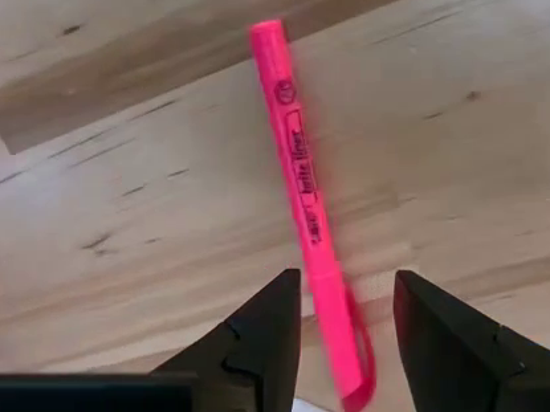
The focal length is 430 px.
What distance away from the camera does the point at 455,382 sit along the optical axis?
6.9 cm

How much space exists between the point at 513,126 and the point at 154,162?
0.110m

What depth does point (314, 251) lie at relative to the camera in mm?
130

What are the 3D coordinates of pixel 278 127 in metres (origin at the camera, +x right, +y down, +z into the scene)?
(0.001, -0.022, 0.120)

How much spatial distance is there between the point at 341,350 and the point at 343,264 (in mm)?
28

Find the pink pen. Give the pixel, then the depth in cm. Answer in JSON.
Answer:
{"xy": [306, 213], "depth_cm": 12.6}

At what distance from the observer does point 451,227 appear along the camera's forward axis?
0.435ft

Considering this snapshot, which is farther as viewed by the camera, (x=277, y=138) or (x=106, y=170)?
(x=106, y=170)

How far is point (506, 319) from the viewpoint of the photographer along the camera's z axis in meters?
0.143

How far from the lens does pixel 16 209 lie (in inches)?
6.18

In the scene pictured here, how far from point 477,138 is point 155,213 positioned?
0.105 meters

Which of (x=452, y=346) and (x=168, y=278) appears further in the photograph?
(x=168, y=278)

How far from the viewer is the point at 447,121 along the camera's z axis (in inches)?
4.74

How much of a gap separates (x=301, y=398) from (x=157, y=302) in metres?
0.069

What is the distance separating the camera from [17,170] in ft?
0.494

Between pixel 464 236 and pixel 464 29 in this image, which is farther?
pixel 464 236

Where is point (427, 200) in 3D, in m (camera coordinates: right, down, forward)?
(0.048, -0.002, 0.131)

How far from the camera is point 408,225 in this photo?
0.135 metres
